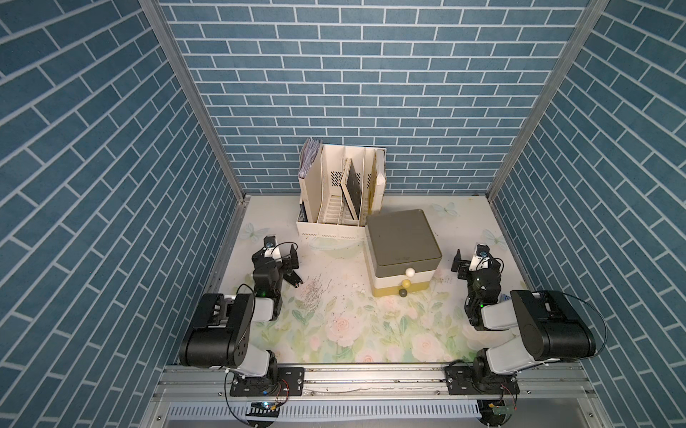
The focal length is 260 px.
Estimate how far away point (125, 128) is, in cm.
64.1
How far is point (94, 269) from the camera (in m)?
0.568
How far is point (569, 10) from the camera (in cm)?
74.1
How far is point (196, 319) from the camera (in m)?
0.471
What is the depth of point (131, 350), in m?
0.656
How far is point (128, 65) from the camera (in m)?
0.661
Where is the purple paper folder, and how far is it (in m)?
(312, 147), 0.975 m
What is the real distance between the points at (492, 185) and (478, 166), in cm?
14.9
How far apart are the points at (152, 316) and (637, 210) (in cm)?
126.9
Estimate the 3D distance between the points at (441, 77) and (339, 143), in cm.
43.3
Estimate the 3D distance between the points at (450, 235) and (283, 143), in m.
0.781
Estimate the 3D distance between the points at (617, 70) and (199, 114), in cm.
125.2
